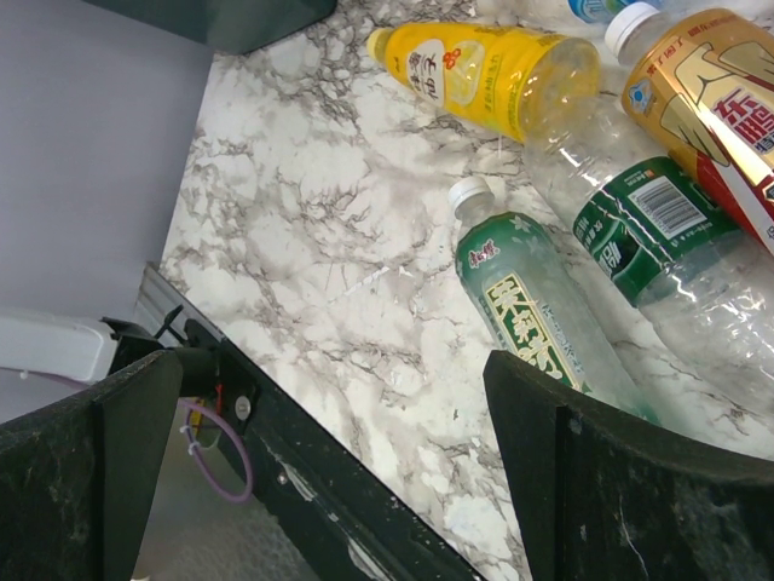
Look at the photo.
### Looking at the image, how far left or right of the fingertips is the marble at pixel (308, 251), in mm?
left 37

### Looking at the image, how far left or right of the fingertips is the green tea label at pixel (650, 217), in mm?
right 158

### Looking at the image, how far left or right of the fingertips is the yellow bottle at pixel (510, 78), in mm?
right 106

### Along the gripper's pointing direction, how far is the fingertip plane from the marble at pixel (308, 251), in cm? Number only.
31.4

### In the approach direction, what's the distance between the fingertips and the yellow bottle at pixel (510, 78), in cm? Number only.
22.3

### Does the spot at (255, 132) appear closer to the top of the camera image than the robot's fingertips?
yes

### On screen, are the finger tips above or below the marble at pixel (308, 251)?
below

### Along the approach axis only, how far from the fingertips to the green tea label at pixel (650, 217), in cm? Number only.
11.5

